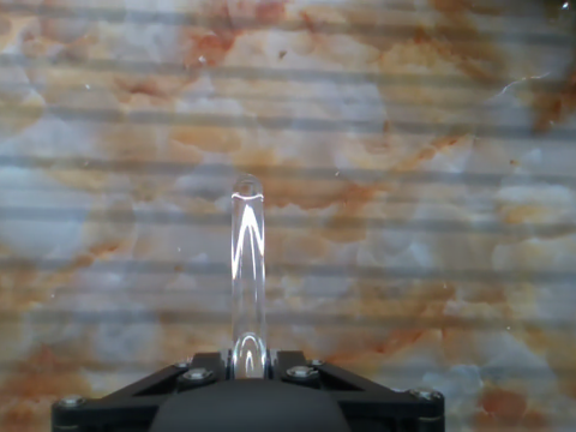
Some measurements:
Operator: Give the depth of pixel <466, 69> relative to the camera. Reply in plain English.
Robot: The distance from the camera to pixel <466, 69> is 46.2 cm.
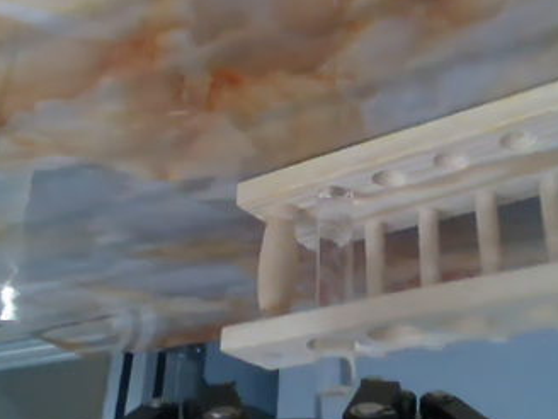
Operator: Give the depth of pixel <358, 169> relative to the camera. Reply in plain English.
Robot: The distance from the camera to pixel <358, 169> is 32.5 cm.
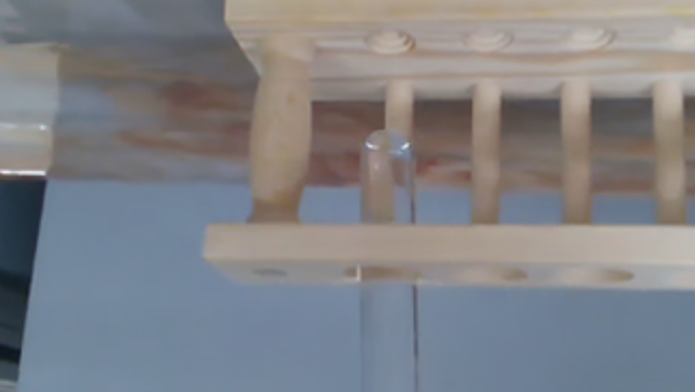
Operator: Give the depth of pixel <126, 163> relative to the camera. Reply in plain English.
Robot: The distance from the camera to pixel <126, 163> is 45.5 cm.
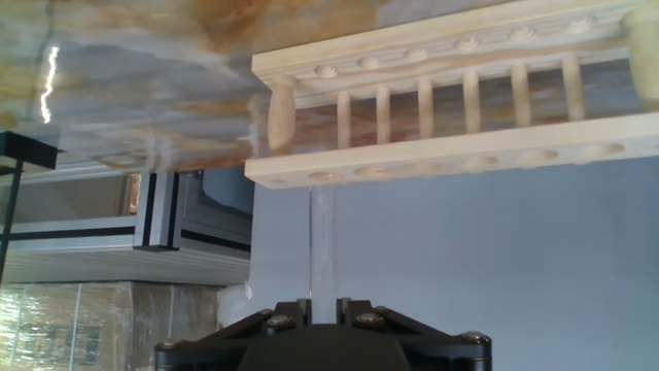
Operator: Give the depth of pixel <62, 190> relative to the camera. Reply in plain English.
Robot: The distance from the camera to pixel <62, 190> is 68.6 cm.
